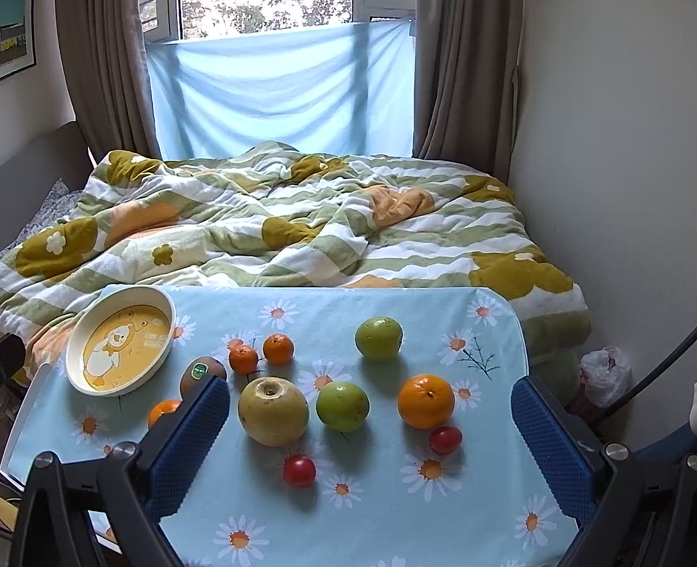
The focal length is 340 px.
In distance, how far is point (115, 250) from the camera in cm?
82.9

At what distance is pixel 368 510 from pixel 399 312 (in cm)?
26.8

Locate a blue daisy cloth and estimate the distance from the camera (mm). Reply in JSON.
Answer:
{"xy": [367, 528], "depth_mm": 251}

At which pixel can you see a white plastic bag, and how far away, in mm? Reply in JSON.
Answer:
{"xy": [604, 367], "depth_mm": 631}

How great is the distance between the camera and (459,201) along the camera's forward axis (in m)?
1.032

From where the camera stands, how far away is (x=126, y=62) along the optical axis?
102.7 centimetres

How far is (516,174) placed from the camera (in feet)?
4.070

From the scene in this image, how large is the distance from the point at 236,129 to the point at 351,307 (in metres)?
1.423

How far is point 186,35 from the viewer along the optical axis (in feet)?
3.866

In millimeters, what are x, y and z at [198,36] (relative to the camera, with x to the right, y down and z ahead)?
(-759, -1204, 1193)

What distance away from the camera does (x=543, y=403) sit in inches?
3.50

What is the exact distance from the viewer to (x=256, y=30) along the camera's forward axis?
120.7 cm

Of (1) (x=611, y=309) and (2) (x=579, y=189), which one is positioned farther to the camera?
(2) (x=579, y=189)

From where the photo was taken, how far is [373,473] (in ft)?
0.970

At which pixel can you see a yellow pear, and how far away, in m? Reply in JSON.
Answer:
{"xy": [273, 410], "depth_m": 0.291}

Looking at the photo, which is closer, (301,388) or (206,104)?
(301,388)

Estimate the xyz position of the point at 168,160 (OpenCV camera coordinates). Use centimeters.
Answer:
(-89.8, -60.3, 141.4)

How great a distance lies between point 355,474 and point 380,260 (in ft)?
2.001

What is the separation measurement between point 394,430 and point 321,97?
1.501 metres

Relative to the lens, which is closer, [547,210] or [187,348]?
[187,348]
